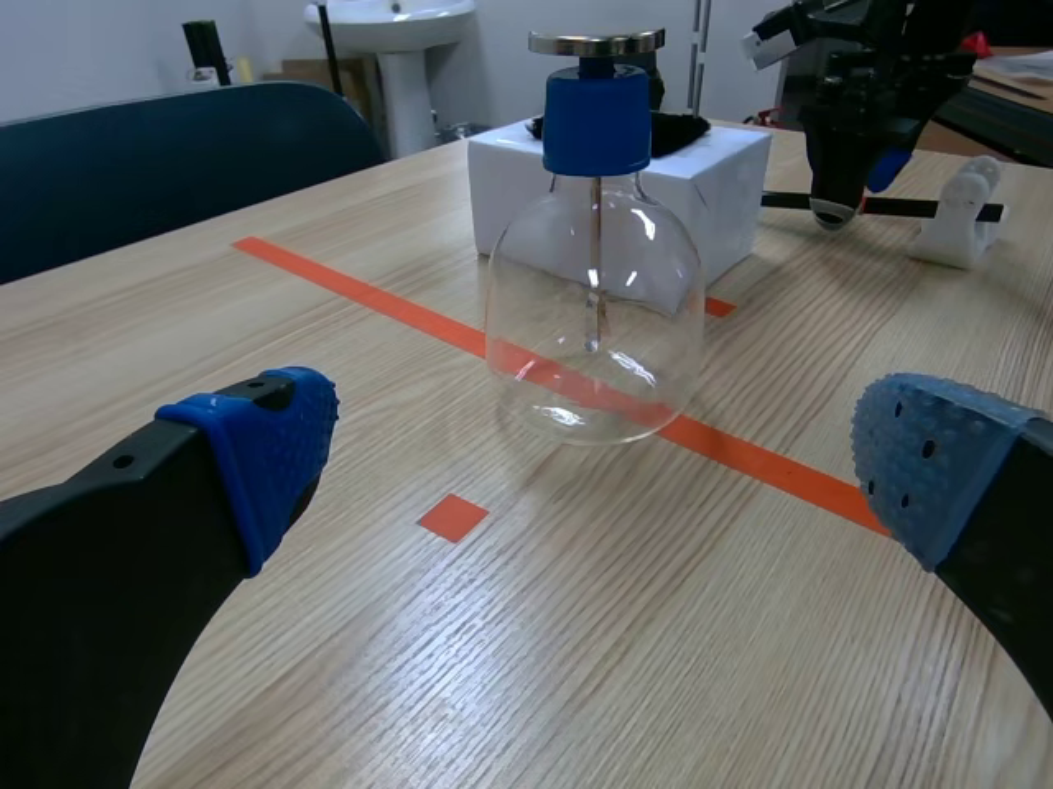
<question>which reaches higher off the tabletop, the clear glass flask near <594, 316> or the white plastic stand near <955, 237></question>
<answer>clear glass flask</answer>
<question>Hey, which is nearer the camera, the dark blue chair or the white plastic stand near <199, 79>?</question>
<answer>dark blue chair</answer>
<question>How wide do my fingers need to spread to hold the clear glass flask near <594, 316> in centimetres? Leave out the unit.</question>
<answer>8.7</answer>
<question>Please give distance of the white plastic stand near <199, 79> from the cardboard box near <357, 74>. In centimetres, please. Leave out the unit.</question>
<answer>77.1</answer>
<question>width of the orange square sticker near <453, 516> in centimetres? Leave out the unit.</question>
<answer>1.8</answer>
